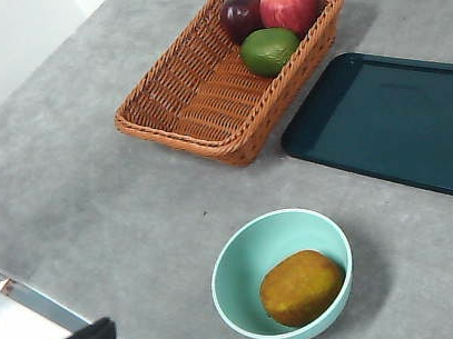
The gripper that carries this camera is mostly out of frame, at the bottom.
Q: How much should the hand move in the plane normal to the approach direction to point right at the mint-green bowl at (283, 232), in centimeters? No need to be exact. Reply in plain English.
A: The alignment correction needed for the mint-green bowl at (283, 232) in gripper coordinates is 2 centimeters left and 11 centimeters down.
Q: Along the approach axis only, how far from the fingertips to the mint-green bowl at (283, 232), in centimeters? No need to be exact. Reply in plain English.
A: Depth-wise, along the approach, the mint-green bowl at (283, 232) lies in front of the fingers by 31 centimeters.
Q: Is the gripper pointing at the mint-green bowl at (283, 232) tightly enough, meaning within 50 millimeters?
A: no
